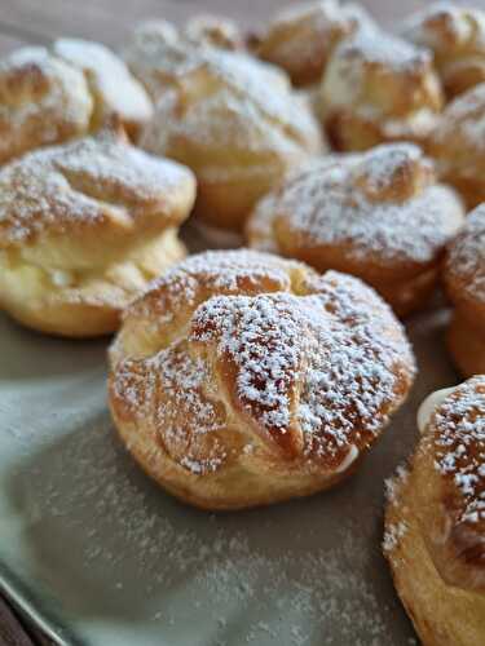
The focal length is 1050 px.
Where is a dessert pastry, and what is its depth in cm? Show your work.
Location: (254, 377)
Endpoints: (111, 398), (411, 354)
Apparent span = sqrt((411 - 111)^2 + (398 - 354)^2) = 303 px
Actual span ≈ 6.2 cm
Distance from the camera = focal length * actual span / apparent span = 1050 * 6.2 / 303 = 21.5 cm
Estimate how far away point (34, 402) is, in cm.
24.4
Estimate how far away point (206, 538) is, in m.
0.22
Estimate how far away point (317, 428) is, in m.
0.21
